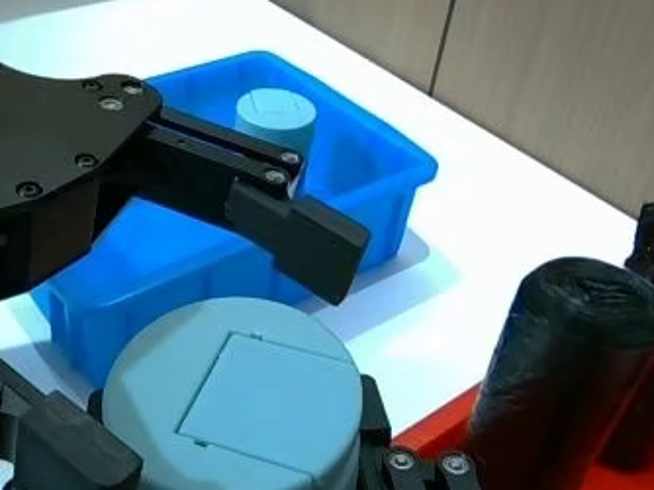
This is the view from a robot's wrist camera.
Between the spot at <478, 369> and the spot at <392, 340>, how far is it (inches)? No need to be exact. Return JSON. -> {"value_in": 2}
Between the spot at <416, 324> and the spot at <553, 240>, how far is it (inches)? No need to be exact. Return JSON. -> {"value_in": 6}
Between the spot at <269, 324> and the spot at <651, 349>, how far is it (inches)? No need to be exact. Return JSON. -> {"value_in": 6}
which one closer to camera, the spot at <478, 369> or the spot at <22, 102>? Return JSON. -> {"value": "spot at <22, 102>"}
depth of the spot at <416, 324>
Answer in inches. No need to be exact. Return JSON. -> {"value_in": 18}
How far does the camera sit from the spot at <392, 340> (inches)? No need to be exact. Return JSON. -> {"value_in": 18}
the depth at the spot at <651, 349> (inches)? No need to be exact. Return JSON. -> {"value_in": 10}
